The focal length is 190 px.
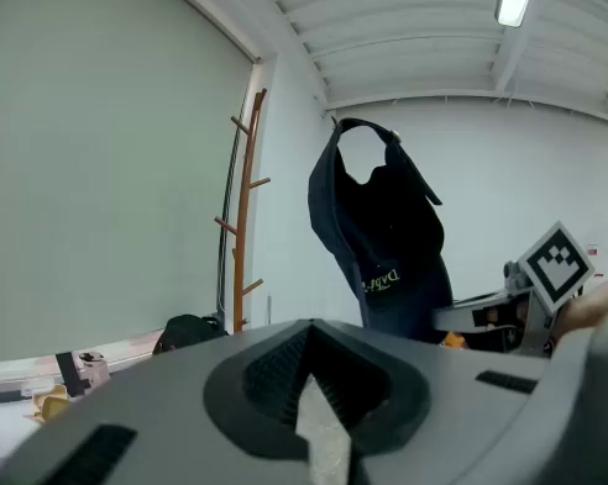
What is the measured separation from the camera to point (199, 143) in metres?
0.850

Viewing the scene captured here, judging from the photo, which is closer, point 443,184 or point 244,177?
point 244,177

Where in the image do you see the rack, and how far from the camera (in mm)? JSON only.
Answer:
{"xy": [242, 211], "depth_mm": 592}

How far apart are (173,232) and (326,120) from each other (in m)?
1.760

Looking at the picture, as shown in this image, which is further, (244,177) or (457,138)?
(457,138)

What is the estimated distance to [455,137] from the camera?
124.2cm

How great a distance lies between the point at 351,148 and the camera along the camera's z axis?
1.650 metres

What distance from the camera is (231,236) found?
1.076m

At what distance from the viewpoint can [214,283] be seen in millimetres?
1055

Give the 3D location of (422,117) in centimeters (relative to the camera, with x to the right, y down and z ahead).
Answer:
(111.2, -116.7, 135.9)

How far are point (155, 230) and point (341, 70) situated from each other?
1991 mm

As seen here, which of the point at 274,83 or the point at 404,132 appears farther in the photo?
the point at 404,132

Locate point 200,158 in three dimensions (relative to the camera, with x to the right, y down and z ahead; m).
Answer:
(-0.559, -0.448, 0.875)

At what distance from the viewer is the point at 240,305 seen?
60.3 centimetres

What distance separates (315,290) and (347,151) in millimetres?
1394

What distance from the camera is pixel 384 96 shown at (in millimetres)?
1387

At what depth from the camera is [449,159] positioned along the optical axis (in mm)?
1284

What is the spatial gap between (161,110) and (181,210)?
1.646ft

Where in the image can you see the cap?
(381, 236)
